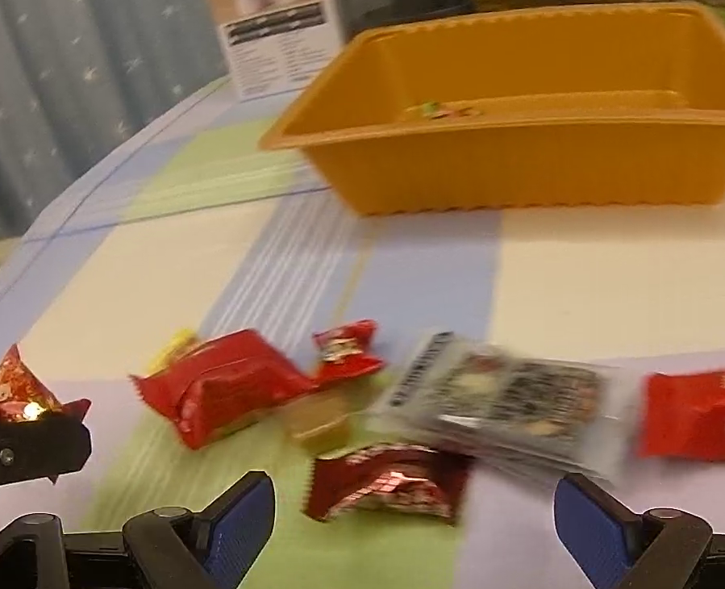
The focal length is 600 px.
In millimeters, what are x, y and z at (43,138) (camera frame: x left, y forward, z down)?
(631, 1045, -314)

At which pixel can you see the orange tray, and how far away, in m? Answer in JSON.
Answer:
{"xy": [537, 160], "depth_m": 0.284}

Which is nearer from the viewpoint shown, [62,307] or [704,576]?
[704,576]

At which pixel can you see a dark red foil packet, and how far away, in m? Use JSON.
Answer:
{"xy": [388, 483], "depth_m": 0.175}

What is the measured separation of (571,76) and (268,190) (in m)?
0.238

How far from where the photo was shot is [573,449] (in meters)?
0.165

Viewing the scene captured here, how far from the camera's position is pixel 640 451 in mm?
173

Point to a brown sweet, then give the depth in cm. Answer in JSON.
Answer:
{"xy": [323, 427], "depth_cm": 20.8}

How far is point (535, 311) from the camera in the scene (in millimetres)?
248

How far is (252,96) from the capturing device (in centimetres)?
64.5

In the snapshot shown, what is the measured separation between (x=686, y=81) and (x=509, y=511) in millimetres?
352

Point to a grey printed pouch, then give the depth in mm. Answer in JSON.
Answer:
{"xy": [501, 415], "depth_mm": 179}

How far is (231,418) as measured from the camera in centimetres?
21.9

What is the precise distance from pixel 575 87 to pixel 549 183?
169 millimetres

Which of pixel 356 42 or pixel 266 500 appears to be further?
pixel 356 42

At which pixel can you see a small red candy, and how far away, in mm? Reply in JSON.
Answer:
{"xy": [345, 350], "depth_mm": 230}

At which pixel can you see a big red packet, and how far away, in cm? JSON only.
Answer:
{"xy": [218, 394], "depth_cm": 21.6}

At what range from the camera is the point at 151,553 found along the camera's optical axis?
0.078 meters

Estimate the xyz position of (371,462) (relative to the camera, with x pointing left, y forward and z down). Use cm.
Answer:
(-0.2, 18.7, 5.3)

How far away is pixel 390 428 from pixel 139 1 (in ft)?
2.931

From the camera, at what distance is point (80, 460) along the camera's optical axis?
175mm

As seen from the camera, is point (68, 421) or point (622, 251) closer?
point (68, 421)

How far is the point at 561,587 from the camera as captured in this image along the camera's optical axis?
0.485ft
